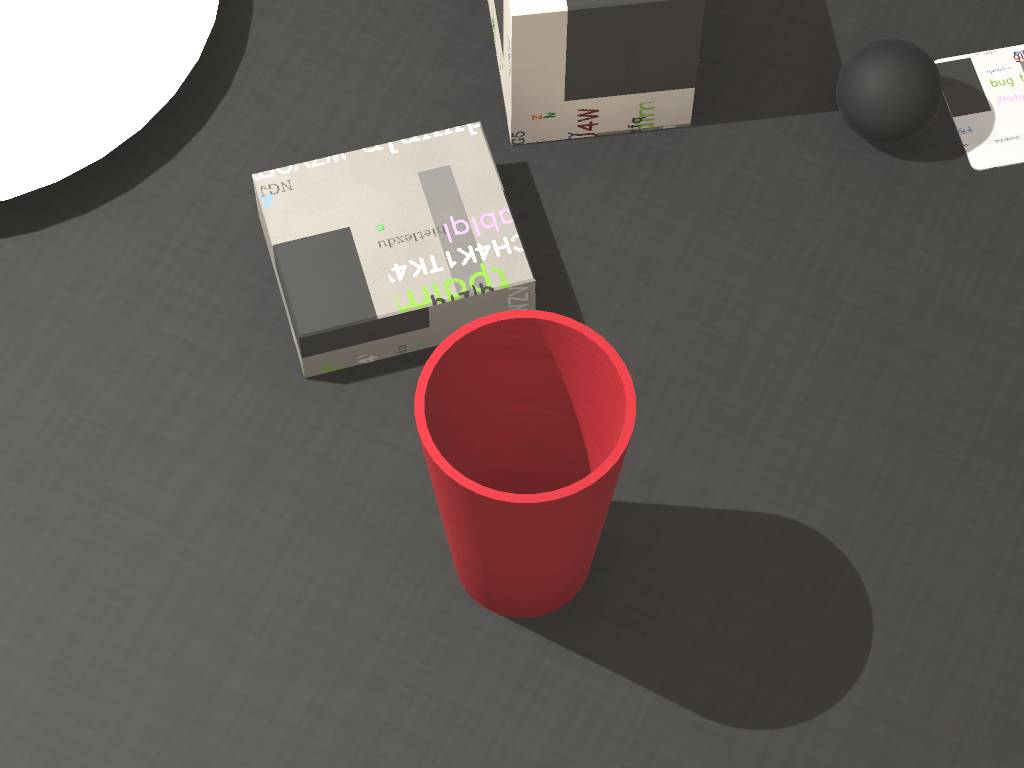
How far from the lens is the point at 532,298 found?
809 millimetres

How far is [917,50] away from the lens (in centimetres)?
84.1

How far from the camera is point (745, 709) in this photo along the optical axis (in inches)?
29.49

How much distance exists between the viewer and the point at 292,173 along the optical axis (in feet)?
2.693

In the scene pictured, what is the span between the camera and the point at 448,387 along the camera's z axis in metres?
0.709

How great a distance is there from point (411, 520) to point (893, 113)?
0.236 m

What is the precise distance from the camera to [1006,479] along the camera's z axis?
2.600ft

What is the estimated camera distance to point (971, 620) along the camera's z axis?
765 millimetres

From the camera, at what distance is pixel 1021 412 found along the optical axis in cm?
80.6

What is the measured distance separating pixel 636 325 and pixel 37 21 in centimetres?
27.0

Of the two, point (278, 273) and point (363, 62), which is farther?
point (363, 62)

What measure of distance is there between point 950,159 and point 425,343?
0.216 m

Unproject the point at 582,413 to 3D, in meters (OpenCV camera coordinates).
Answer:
(0.023, 0.010, 0.729)

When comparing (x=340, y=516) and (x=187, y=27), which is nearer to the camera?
(x=340, y=516)

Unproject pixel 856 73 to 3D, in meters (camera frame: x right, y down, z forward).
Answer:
(0.128, -0.116, 0.839)

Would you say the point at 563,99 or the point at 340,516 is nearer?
the point at 340,516

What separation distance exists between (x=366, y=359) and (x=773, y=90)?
7.79 inches
